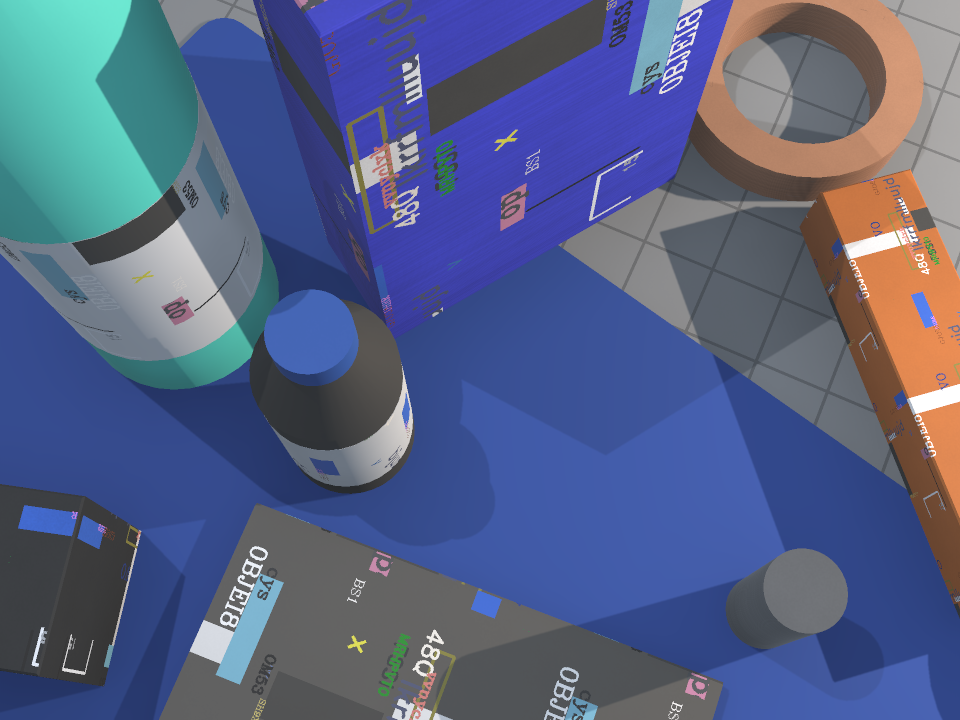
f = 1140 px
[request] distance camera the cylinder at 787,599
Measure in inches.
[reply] 16.1 inches.
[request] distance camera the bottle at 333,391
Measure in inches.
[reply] 15.5 inches.
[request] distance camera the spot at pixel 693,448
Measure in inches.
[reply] 19.6 inches.
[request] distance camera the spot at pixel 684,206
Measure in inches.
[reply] 21.1 inches.
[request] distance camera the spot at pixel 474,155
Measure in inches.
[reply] 15.8 inches.
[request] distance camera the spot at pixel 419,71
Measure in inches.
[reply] 13.1 inches.
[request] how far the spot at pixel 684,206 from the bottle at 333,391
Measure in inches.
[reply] 8.7 inches.
